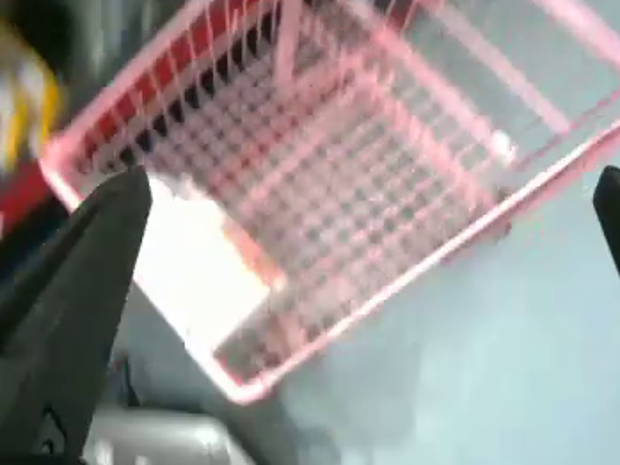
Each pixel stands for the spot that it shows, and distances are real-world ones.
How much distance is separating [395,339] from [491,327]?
7.02 inches

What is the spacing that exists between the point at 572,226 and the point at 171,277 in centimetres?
82.3

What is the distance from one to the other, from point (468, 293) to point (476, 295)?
17mm

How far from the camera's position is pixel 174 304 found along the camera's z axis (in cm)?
54.8

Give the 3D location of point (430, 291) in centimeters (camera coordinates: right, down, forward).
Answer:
(22.3, 11.0, 108.2)

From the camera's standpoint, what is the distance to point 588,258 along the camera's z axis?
3.563 feet

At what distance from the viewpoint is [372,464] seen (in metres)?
1.059

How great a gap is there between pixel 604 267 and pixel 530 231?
152 mm

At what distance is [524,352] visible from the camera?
106.8 cm

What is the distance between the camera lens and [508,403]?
106.1 cm

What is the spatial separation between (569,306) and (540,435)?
239 millimetres

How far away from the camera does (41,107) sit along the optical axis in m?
0.757

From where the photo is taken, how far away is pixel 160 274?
1.808ft

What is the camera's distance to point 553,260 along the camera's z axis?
3.566 feet

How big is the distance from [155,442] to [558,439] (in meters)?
0.706

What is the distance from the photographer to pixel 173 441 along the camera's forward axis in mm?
988

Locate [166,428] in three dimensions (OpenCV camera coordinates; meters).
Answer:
(-0.240, 0.327, 0.994)

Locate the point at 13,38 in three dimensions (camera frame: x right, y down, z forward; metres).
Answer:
(-0.398, -0.262, 0.779)
